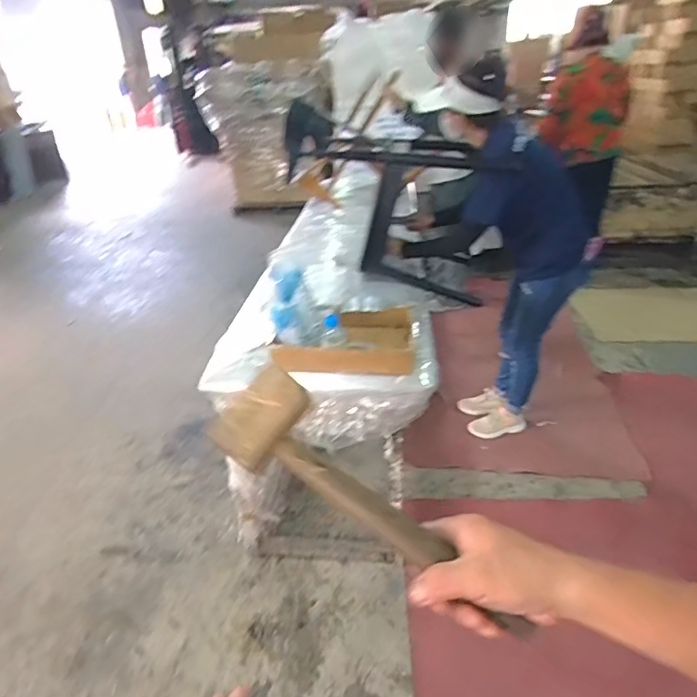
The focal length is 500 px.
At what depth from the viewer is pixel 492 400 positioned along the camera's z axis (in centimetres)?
219.3

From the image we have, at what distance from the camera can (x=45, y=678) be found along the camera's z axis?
4.504 ft

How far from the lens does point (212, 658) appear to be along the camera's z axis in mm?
1391

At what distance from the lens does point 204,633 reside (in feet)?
4.78

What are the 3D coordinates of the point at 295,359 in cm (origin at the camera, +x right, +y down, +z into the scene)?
(-13.4, 2.8, 126.0)

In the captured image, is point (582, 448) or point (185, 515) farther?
point (582, 448)

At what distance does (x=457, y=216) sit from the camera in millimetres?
1733

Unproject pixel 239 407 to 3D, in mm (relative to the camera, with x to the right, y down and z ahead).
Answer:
(-96, 52, 441)

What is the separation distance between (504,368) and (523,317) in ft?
1.13

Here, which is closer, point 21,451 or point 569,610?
point 569,610

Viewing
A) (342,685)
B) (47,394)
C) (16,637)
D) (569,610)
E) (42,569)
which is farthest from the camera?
(47,394)

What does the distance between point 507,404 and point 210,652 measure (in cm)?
140.5

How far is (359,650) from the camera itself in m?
1.41

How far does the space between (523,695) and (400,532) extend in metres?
1.19

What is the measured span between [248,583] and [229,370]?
2.309 feet

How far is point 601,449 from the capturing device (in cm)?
206.3

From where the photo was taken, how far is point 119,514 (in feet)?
6.38

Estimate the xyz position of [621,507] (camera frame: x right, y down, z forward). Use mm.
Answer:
(961, 558, 1762)

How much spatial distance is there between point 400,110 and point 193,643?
253.6 cm

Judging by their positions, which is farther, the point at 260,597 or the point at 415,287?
the point at 415,287

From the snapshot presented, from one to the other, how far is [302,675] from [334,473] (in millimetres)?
1213

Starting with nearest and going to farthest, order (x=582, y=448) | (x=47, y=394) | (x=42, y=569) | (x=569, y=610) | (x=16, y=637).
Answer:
(x=569, y=610) < (x=16, y=637) < (x=42, y=569) < (x=582, y=448) < (x=47, y=394)

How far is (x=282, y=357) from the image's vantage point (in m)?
1.26
